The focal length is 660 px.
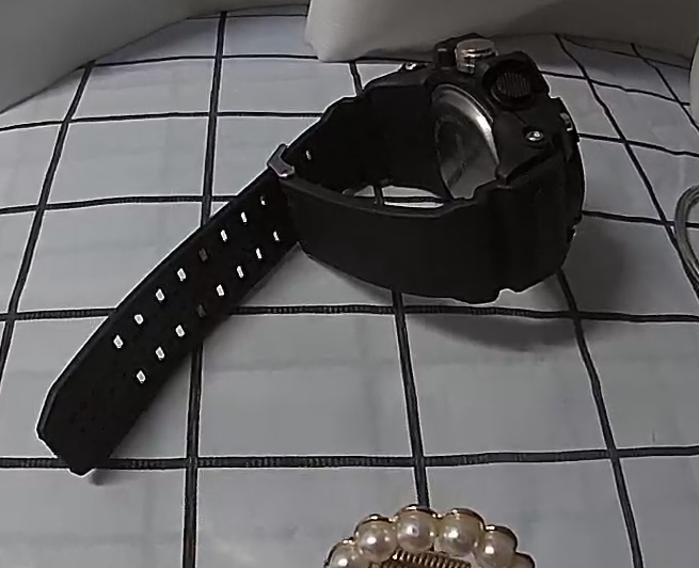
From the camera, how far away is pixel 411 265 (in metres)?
0.135

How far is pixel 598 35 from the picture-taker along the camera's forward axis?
0.895 ft

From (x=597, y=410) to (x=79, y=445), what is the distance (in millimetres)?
114

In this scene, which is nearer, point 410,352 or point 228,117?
point 410,352

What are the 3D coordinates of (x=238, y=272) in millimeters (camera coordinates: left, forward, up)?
(26, 152, 3)

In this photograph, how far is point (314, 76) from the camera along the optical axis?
21.9cm

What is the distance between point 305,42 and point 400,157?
0.085 metres

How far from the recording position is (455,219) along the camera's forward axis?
0.407ft

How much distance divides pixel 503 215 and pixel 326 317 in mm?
50

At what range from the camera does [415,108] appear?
6.45 inches

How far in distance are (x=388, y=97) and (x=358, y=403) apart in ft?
0.259

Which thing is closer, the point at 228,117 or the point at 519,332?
the point at 519,332

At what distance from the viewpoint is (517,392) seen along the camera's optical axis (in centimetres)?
14.6

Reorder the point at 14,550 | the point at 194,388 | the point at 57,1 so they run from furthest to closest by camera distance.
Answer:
1. the point at 57,1
2. the point at 194,388
3. the point at 14,550

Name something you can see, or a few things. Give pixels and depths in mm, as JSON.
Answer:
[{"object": "black watch", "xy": [414, 220], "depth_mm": 127}]

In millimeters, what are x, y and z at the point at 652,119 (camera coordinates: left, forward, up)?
(-118, 234, 68)

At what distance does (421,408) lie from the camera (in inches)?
5.52

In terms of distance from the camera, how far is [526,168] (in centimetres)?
12.5
